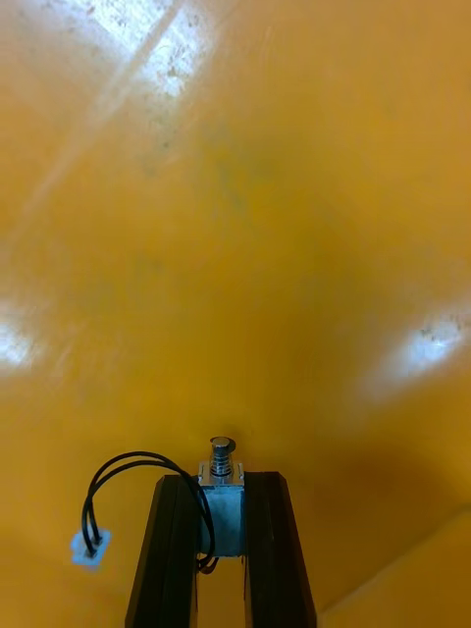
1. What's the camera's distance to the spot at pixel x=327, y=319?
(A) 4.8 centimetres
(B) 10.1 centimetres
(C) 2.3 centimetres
(B)
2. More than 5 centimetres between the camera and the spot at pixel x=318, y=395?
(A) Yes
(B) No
(A)
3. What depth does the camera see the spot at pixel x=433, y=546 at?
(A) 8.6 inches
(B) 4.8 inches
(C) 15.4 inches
(B)
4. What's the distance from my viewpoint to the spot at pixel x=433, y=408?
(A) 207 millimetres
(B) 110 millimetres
(B)
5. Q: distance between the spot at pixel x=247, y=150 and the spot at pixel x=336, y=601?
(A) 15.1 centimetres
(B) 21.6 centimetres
(A)
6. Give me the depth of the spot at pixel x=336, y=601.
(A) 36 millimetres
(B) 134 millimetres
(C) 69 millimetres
(B)
